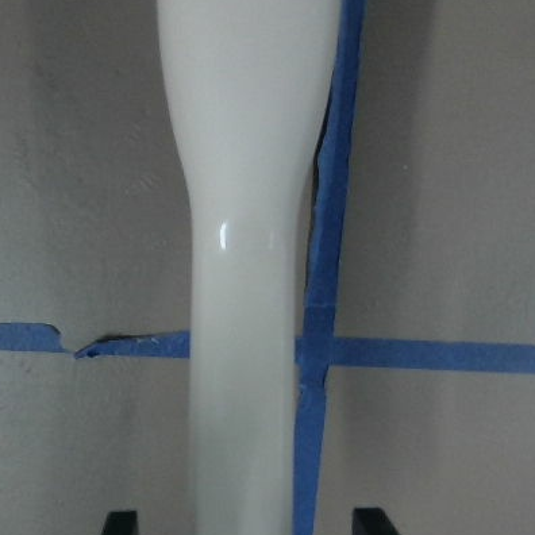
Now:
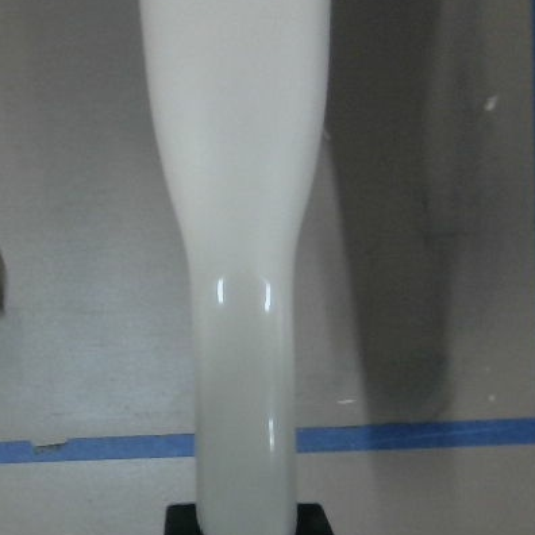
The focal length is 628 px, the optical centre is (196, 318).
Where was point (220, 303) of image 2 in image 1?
moved
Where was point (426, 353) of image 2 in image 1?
out of view
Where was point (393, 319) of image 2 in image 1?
out of view
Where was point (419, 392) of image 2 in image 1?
out of view
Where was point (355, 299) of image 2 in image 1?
out of view
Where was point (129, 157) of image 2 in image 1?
out of view
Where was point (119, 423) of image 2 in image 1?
out of view
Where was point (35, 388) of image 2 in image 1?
out of view
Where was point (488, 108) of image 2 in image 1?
out of view
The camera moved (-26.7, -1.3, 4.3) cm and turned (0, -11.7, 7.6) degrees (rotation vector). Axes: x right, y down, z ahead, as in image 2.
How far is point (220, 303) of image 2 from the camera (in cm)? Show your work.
Match in image 1: it moved, so can't triangulate
Depth by eye ≈ 13.4 cm
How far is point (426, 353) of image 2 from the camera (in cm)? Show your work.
Match in image 1: out of view, so can't triangulate
Depth by eye ≈ 20.5 cm
